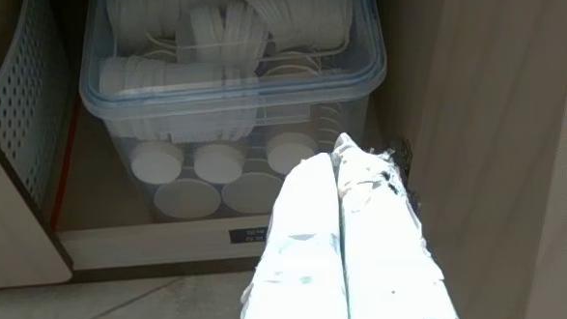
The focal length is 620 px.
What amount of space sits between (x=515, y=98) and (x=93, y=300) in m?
0.616

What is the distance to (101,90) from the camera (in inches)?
24.45

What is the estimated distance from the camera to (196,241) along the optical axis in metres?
0.756

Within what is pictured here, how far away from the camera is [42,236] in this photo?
685 millimetres

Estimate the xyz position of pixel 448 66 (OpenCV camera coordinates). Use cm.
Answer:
(13.5, -7.5, 50.9)

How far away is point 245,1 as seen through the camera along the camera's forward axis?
69.4 centimetres

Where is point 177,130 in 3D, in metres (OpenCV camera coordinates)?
(-0.109, -0.029, 0.644)

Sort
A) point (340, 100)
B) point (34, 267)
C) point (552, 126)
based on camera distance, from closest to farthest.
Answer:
point (552, 126)
point (340, 100)
point (34, 267)

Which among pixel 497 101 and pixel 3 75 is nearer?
pixel 497 101

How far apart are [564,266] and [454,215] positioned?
17.6 centimetres

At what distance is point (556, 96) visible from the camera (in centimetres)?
34.4

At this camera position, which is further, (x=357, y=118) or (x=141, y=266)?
(x=141, y=266)

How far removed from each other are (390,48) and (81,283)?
502mm

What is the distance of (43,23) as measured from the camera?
0.812 meters

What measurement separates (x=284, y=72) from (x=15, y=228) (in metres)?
0.342

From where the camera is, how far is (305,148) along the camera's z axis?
2.246 ft

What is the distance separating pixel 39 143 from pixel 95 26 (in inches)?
7.55

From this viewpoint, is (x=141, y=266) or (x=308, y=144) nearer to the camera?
(x=308, y=144)

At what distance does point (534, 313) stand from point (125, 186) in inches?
22.31

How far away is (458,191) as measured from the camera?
523 mm

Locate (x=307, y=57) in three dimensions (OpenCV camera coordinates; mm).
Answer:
(29, -117, 730)

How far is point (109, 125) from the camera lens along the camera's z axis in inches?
25.25

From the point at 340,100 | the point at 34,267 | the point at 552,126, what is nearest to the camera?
the point at 552,126
